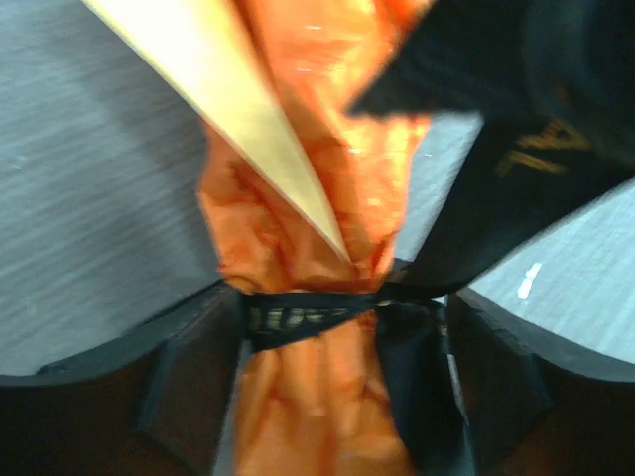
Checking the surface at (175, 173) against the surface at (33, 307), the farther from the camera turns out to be the surface at (175, 173).
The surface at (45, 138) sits 6.0 inches from the camera.
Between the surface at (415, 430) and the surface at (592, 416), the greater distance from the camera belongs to the surface at (415, 430).
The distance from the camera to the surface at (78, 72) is 6.3 inches.
